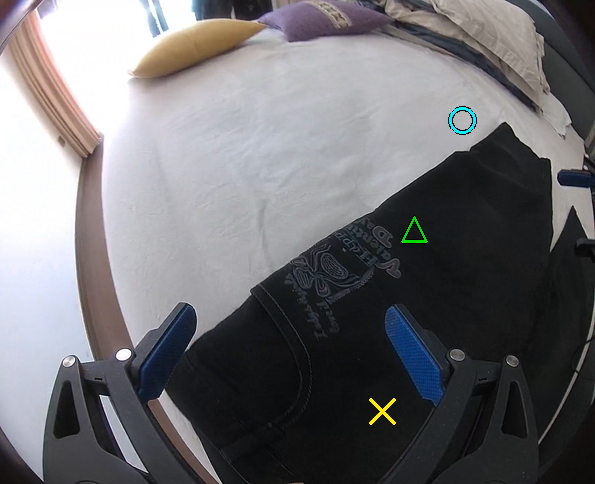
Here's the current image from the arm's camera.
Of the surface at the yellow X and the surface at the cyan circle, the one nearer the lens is the surface at the yellow X.
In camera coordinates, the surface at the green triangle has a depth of 0.206 m.
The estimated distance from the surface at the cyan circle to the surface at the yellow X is 0.503 m.
